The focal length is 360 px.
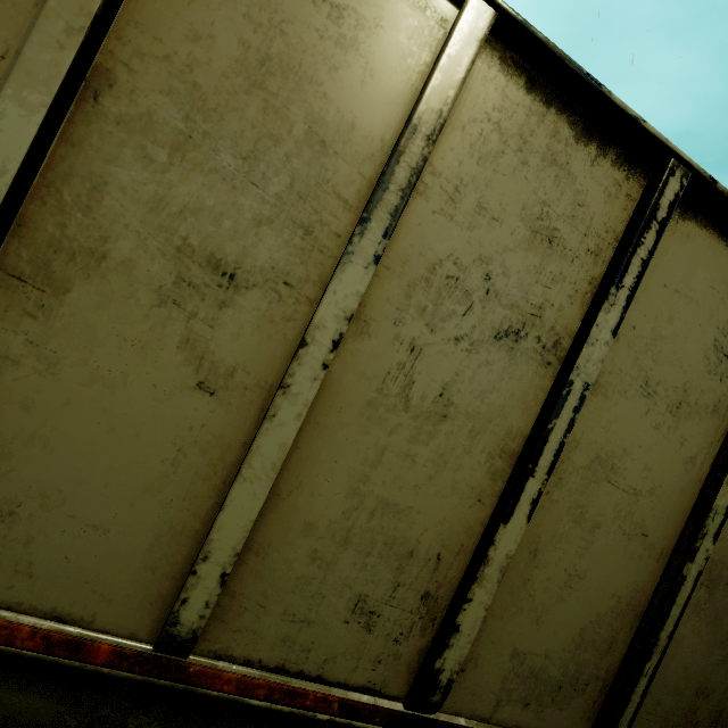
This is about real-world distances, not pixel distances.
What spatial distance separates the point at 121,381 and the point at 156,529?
582mm

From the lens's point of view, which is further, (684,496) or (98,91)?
(684,496)

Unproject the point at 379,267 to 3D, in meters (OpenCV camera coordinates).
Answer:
(0.06, -0.40, 1.50)

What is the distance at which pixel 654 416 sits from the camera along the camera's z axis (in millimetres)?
1888

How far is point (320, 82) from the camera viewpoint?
4.54 ft

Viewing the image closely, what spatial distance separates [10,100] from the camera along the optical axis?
1.12 m

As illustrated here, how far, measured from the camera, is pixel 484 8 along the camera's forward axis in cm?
142

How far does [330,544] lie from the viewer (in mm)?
1559

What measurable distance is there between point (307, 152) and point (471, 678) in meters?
2.49

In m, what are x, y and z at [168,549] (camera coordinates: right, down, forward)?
(-0.76, 0.72, 1.41)

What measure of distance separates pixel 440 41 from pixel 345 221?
0.83 metres

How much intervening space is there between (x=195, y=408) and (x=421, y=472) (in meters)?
0.98

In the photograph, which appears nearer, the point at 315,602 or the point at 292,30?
the point at 292,30

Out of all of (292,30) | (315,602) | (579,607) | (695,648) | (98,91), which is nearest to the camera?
(98,91)

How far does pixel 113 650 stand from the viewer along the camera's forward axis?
54.2 inches

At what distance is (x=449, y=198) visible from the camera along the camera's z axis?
5.05ft

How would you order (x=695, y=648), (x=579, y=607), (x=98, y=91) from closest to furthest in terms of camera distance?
(x=98, y=91)
(x=579, y=607)
(x=695, y=648)

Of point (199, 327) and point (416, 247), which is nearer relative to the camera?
point (199, 327)

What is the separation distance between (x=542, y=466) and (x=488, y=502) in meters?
0.29

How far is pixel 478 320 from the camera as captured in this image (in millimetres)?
1618

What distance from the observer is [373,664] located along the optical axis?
166 centimetres

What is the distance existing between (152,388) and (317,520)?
0.84 metres

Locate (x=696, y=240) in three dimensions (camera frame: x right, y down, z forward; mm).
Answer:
(1688, -626, 1847)
